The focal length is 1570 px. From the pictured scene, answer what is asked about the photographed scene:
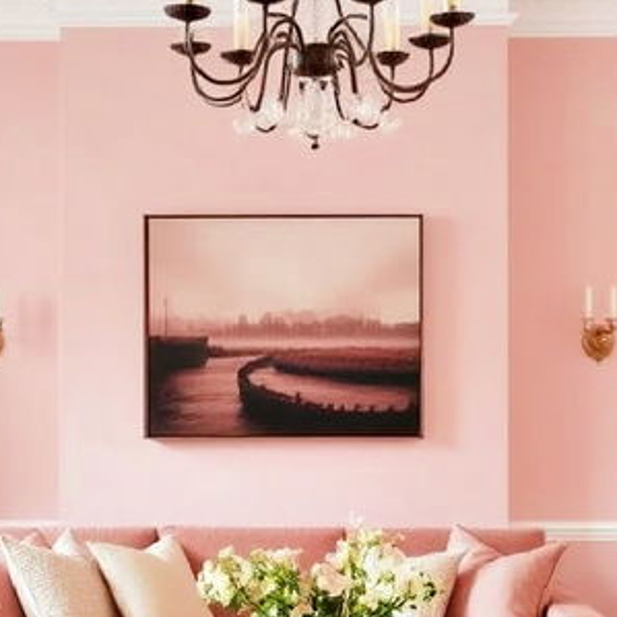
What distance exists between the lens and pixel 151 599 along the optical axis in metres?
5.22

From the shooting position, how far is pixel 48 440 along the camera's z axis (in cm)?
613

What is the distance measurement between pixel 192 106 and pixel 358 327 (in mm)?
1044

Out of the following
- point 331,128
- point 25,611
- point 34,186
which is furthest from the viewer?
point 34,186

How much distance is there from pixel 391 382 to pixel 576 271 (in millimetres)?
870

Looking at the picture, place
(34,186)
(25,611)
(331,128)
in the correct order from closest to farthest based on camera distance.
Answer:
(331,128) → (25,611) → (34,186)

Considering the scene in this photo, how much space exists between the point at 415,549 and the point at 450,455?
427mm

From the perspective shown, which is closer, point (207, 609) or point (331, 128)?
point (331, 128)

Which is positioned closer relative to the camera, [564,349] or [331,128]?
[331,128]

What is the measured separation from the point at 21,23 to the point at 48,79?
0.23m

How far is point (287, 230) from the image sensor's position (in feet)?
19.6

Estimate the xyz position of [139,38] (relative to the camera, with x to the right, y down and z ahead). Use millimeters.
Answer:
(-638, -1009, 6010)

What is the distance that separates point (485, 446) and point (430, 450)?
0.21 meters

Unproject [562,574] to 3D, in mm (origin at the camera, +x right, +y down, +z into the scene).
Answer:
(999, 1046, 6117)

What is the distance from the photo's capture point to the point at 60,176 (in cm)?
607

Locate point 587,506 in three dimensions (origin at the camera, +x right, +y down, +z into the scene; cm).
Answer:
(109, 77, 611)

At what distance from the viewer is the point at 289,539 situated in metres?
5.63

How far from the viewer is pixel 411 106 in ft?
19.7

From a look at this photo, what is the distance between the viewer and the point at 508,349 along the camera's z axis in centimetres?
603

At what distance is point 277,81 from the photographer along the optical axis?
5.82 m

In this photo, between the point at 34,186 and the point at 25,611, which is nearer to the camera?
the point at 25,611

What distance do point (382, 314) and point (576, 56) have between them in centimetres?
127

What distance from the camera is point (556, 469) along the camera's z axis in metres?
6.12
